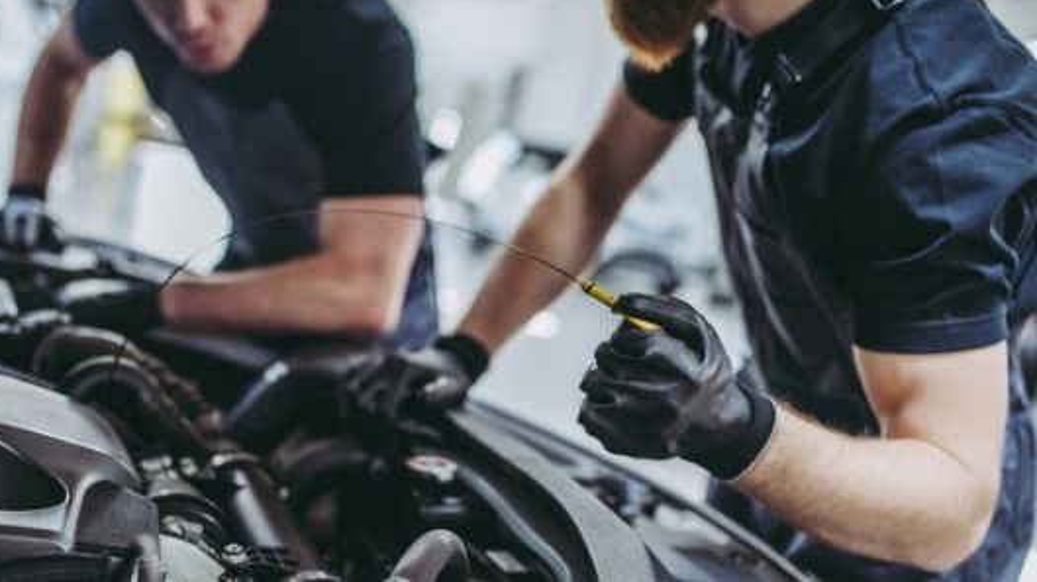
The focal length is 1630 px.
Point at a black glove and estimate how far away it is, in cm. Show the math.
Pixel: (673, 392)
Opposite edges: (606, 341), (757, 455)
Size in the image = sqrt((757 - 606)^2 + (455 - 341)^2) = 189 px
Physical size: about 13.3 cm
Distance = focal length * physical size / size in the image = 1630 * 13.3 / 189 = 114.7 cm
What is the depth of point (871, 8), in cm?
136.5
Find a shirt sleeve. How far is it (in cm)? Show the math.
Pixel: (367, 116)
Opposite edges: (365, 34), (369, 194)
Size in the image = sqrt((369 - 365)^2 + (194 - 34)^2) = 160 px
Physical size: about 18.8 cm
Distance = focal length * physical size / size in the image = 1630 * 18.8 / 160 = 191.5 cm
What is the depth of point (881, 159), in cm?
131.3
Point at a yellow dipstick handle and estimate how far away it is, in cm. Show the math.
Pixel: (612, 300)
Opposite edges: (581, 281), (659, 330)
Size in the image = sqrt((659 - 581)^2 + (330 - 281)^2) = 92 px
Physical size: about 6.6 cm
Distance = focal length * physical size / size in the image = 1630 * 6.6 / 92 = 116.9 cm
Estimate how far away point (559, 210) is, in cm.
179.5
